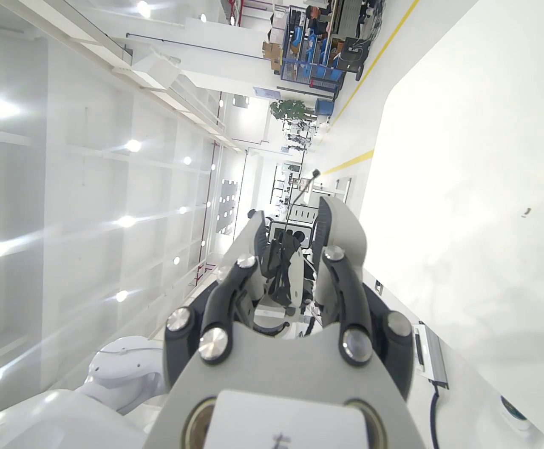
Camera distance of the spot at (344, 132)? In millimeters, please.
About 3736 mm.
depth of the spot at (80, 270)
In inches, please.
About 154.4 in.
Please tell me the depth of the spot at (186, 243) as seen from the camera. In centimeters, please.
About 657.0 cm.
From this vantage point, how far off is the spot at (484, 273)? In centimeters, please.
About 25.4 cm.
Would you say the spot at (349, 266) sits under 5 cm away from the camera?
No.
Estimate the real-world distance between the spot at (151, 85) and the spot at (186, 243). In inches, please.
About 183.3 in.
